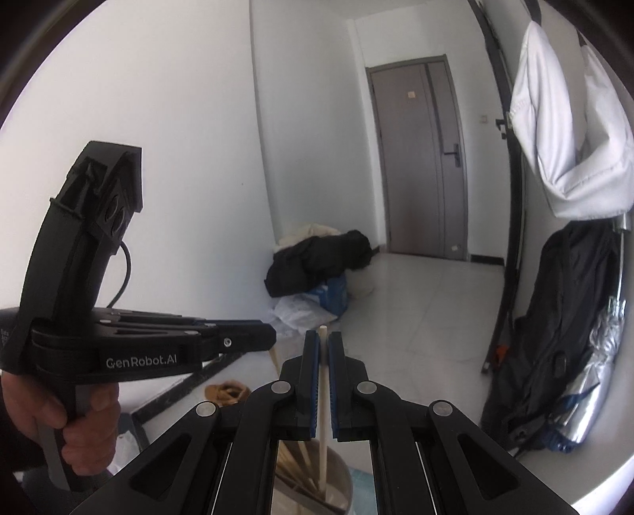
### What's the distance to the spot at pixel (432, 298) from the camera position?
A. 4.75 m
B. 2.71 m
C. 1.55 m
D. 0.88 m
C. 1.55 m

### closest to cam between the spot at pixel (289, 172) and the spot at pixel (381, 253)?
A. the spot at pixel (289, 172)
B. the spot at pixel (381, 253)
A. the spot at pixel (289, 172)

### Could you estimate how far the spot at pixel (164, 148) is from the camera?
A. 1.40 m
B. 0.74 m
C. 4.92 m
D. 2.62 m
B. 0.74 m

